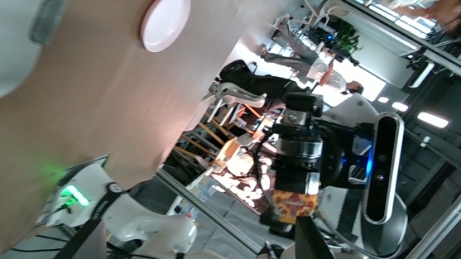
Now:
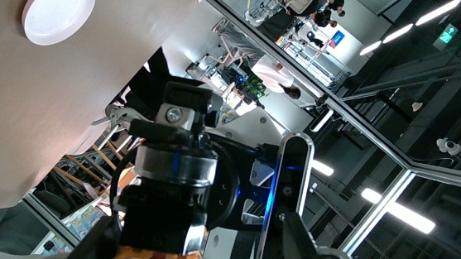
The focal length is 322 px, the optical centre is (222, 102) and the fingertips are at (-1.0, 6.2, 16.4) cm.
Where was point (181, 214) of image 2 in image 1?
[304, 173]
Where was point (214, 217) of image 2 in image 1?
[326, 178]
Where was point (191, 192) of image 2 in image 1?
[308, 161]
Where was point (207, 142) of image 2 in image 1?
[315, 129]
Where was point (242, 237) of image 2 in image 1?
[351, 197]
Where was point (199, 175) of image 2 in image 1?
[312, 152]
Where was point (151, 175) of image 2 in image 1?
[285, 153]
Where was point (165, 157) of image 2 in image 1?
[292, 144]
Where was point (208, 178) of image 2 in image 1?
[318, 153]
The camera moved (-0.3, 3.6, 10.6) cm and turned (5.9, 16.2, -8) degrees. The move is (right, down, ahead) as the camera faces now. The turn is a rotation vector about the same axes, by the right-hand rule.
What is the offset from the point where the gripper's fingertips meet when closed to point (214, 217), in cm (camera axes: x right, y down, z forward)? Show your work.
In image 1: (326, 178)
Lens distortion: small
Without the rotation = (326, 178) rotated by (-5.9, -16.2, 8) degrees = (220, 217)
Parallax in x = 220 - 214 = 6 px, too small to triangulate
Depth by eye ≈ 25.3 cm
Right of the camera = (x - centre x) × depth / focal length = (214 - 222) × 25.3 / 322 = -0.6 cm
Down from the camera = (y - centre y) × depth / focal length = (217 - 102) × 25.3 / 322 = 9.0 cm
Offset = (right, down, depth) - fingertips = (-0.6, 9.0, 25.3) - (-1.0, 6.2, 16.4) = (0.4, 2.8, 8.9) cm
If I closed now, would that point be between the fingertips? no
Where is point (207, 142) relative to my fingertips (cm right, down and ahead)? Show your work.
In image 1: (315, 129)
Lens distortion: small
Without the rotation = (315, 129) rotated by (-5.9, -16.2, 8) degrees = (216, 167)
Parallax in y = 167 - 142 = 25 px
Pixels from centre = 167 - 102 = 65 px
Depth = (focal length × move down - pixels from centre × move ahead) / parallax = (322 × 3.6 - 65 × 10.6) / 25 = (1159.2 - 689) / 25 = 470.2 / 25 = 18.8 cm
Right of the camera = (x - centre x) × depth / focal length = (207 - 222) × 18.8 / 322 = -0.9 cm
Down from the camera = (y - centre y) × depth / focal length = (142 - 102) × 18.8 / 322 = 2.3 cm
Offset = (right, down, depth) - fingertips = (-0.9, 2.3, 18.8) - (-1.0, 6.2, 16.4) = (0.1, -3.9, 2.4) cm
If I closed now, would that point be between the fingertips? no
